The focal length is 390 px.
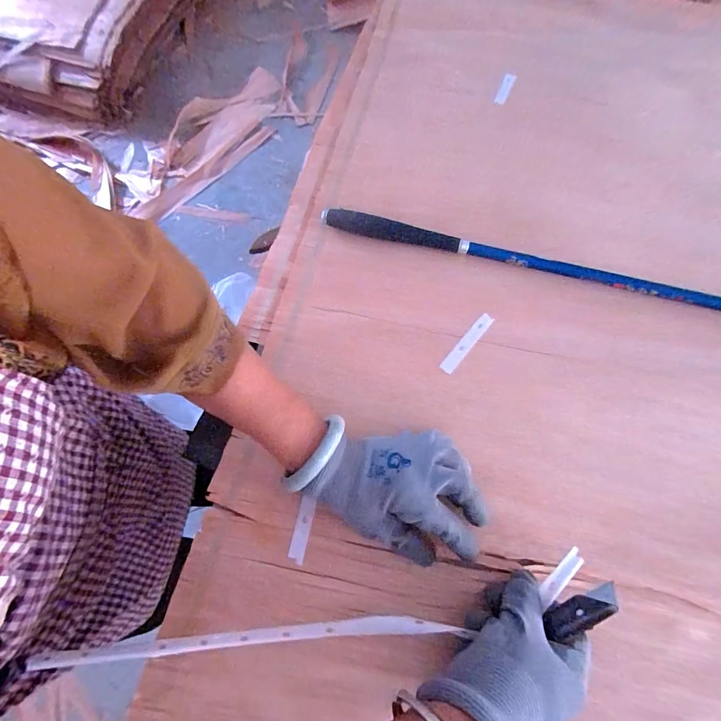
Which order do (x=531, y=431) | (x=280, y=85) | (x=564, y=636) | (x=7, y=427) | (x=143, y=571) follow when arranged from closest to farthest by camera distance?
(x=7, y=427)
(x=564, y=636)
(x=531, y=431)
(x=143, y=571)
(x=280, y=85)

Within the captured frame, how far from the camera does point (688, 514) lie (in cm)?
32.9

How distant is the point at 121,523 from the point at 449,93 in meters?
0.695

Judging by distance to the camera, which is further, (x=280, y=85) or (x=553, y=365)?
(x=280, y=85)

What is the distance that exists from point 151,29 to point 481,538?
2.220 metres

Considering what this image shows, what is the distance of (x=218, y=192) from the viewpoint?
57.44 inches

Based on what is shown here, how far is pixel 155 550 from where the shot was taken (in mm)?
575

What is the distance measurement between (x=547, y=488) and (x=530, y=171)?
0.349 m

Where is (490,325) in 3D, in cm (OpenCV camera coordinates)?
(13.6, -3.7, 39.8)

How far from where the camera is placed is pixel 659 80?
1.631 feet

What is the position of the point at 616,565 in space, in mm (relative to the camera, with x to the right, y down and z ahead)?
(215, 171, 320)

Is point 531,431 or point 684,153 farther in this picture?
point 684,153

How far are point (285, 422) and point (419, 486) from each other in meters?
0.114

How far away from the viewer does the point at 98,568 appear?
0.433 m

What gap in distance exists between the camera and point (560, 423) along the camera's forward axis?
1.183ft

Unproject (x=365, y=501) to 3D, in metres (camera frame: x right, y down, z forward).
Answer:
(0.004, 0.108, 0.301)

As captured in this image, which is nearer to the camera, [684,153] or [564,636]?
[564,636]

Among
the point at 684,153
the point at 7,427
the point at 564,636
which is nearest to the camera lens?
the point at 7,427

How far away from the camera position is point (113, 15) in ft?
4.931

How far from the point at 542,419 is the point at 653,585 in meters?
0.153

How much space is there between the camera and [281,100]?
162.7cm

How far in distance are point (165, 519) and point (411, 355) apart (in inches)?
17.93

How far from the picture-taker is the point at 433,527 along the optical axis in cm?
29.1
